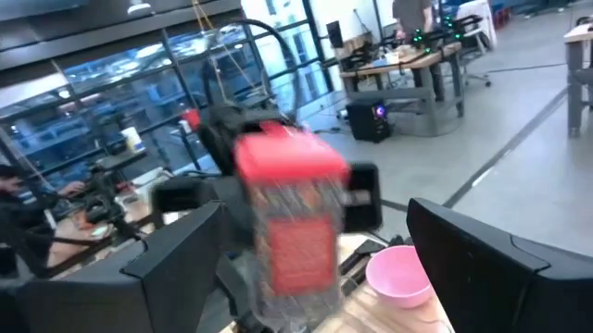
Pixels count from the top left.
How far off is the point at (146,64) from whoever took this picture? Report lengths in centimetres. A rough figure will do.
The depth of the point at (146,64) is 433 cm.

Depth reading at the point at (370,82)? Report lengths in centimetres. A rough figure will do.
The picture puts the point at (370,82) at a depth of 419 cm.

Which object lies further away from the lens, the point at (493,110) or the point at (485,194)?
As for the point at (493,110) and the point at (485,194), the farther away is the point at (493,110).

How far away from the viewer does the point at (474,200) sit? Report lengths in centimetres. A rough figure will do.
The point at (474,200) is at a depth of 225 cm.

how far apart the point at (177,256) and the point at (485,194)
Report lengths in centimetres. A rough figure will do.
Measured point to point, the point at (177,256) and the point at (485,194) are 266 cm apart.

Measure the straight-line distance from the point at (462,38) to the point at (146,64). Report lengths in centimetres. A rough figure will do.
Measured in 3D, the distance from the point at (462,38) to the point at (146,64) is 454 cm.

